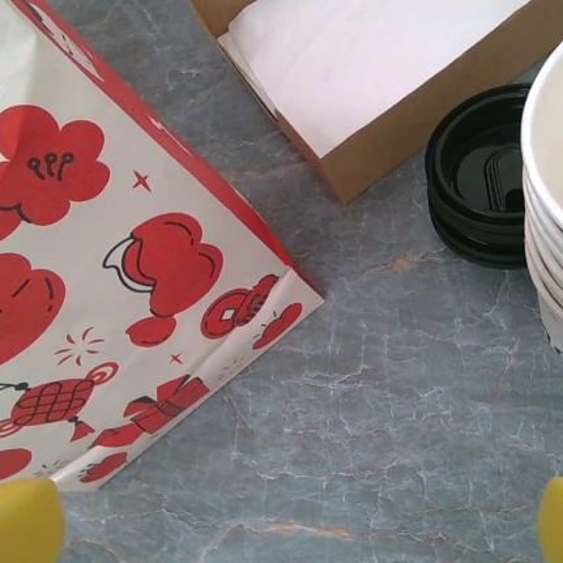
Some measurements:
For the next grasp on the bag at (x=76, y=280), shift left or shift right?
left
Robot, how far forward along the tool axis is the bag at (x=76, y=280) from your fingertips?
11.7 cm
